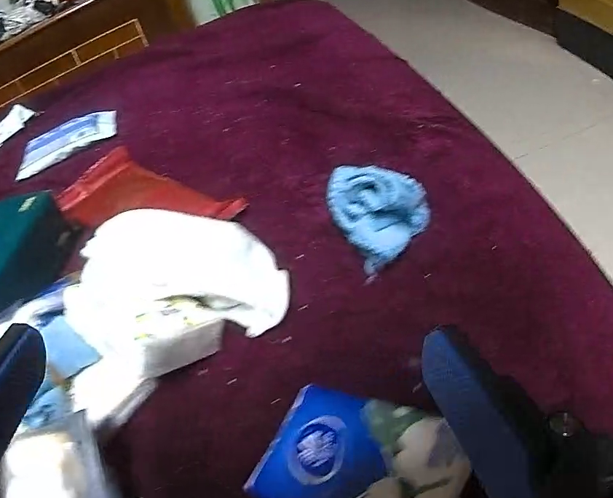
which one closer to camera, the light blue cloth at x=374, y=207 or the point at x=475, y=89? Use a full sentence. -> Between the light blue cloth at x=374, y=207 and the point at x=475, y=89, the one that comes first in depth is the light blue cloth at x=374, y=207.
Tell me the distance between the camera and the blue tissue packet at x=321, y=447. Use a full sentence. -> The camera sees the blue tissue packet at x=321, y=447 at a depth of 15.9 centimetres.
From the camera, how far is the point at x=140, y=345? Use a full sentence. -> The distance between the lens and the point at x=140, y=345 is 18.9 centimetres.
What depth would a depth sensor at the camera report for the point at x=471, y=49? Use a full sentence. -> The picture puts the point at x=471, y=49 at a depth of 195.3 centimetres.
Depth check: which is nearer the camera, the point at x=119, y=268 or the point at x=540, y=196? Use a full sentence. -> From the camera's viewpoint, the closer of the point at x=119, y=268 and the point at x=540, y=196 is the point at x=119, y=268.
